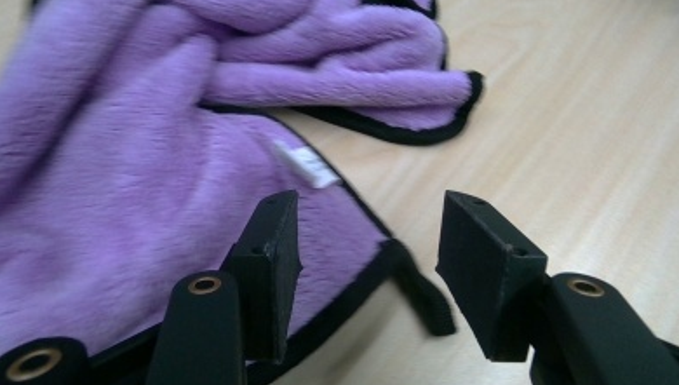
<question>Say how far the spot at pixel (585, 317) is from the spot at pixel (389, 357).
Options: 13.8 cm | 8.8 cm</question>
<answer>8.8 cm</answer>
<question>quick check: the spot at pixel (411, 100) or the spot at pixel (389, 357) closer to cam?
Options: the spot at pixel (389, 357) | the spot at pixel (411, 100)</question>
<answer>the spot at pixel (389, 357)</answer>
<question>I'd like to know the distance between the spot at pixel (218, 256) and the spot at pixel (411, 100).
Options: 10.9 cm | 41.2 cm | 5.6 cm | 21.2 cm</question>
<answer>10.9 cm</answer>
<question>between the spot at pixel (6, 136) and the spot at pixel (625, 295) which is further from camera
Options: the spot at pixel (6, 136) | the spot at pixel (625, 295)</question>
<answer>the spot at pixel (625, 295)</answer>
